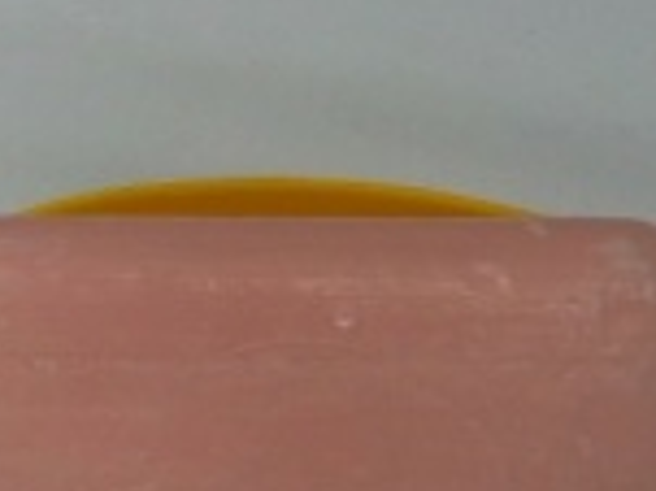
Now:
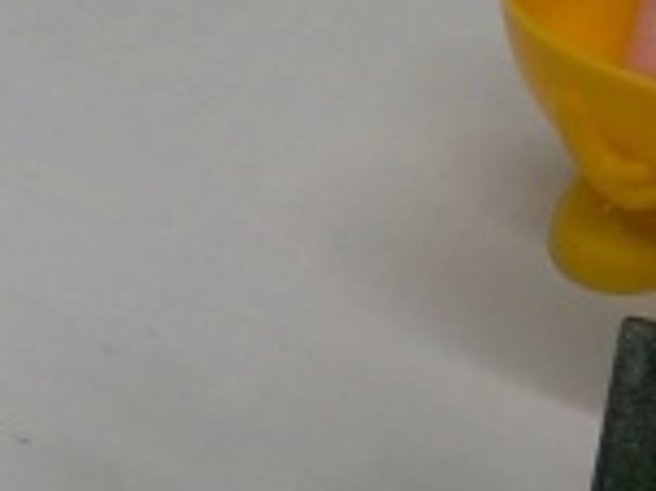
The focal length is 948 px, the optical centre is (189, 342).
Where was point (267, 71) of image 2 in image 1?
out of view
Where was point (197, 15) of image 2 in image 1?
out of view
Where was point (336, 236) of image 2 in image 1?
out of view
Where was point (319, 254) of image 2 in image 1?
out of view
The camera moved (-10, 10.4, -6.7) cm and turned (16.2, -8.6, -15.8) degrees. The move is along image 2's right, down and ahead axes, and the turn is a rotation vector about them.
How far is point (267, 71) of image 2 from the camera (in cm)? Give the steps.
Same point in image 1: out of view, so can't triangulate
Estimated depth ≈ 25.7 cm
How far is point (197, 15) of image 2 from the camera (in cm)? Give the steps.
Same point in image 1: out of view, so can't triangulate
Estimated depth ≈ 27.9 cm
